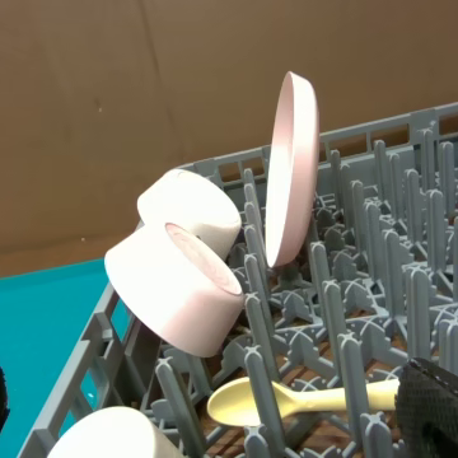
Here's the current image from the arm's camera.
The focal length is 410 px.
Input: how far to the spoon from gripper tips in each direction
Output: 0.8 inches to the right, then 5.7 inches down, then 4.8 inches forward
